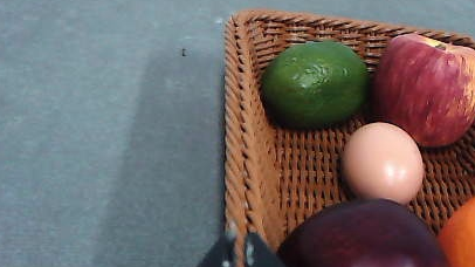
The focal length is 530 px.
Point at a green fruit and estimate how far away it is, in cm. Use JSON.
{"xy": [314, 84], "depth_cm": 33.5}
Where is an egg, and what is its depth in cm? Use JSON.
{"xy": [381, 161], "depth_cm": 28.8}
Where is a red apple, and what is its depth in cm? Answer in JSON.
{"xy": [428, 82], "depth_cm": 33.0}
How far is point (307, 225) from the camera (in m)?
0.22
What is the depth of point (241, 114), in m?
0.27
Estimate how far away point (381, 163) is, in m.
0.29
